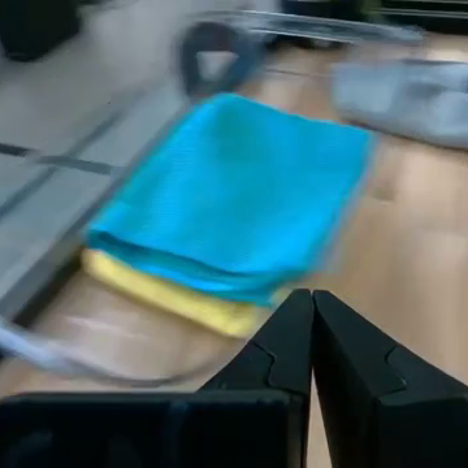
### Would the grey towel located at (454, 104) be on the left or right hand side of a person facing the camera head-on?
left

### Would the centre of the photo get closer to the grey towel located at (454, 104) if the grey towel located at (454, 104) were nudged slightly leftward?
yes

